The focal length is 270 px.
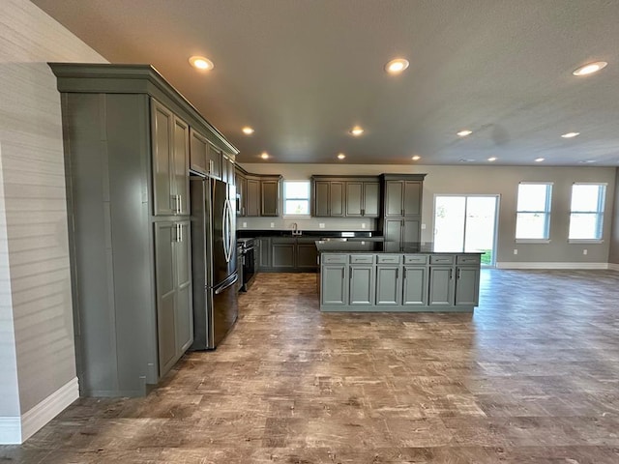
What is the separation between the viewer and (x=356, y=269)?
3877 millimetres

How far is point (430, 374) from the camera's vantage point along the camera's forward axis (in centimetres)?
238

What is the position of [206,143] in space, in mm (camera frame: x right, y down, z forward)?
(-1073, -922, 2848)

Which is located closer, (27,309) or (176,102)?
(27,309)

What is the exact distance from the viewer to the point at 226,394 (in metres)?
2.11

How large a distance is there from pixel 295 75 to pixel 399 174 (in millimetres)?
4484

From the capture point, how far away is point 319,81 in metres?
2.60

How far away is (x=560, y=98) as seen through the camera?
2.93 metres

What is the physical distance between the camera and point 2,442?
5.40ft

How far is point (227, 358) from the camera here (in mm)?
2641

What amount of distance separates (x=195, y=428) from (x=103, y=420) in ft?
2.09

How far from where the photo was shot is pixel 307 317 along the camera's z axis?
3699 mm

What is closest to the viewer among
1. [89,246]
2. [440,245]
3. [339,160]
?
[89,246]

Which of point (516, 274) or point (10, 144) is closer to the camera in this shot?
point (10, 144)

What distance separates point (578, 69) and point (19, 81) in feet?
13.5

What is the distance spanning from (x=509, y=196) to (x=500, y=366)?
242 inches

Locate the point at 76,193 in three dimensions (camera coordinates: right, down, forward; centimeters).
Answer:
(-163, -27, 191)

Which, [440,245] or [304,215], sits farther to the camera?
[304,215]

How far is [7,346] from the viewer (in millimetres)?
1607

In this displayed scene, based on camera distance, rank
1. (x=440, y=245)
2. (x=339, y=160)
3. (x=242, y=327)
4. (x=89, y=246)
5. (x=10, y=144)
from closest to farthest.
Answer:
(x=10, y=144)
(x=89, y=246)
(x=242, y=327)
(x=440, y=245)
(x=339, y=160)

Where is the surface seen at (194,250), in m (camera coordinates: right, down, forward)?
(-1.09, 0.18, 2.60)

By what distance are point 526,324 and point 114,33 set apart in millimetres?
5161

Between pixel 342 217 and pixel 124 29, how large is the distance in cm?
552
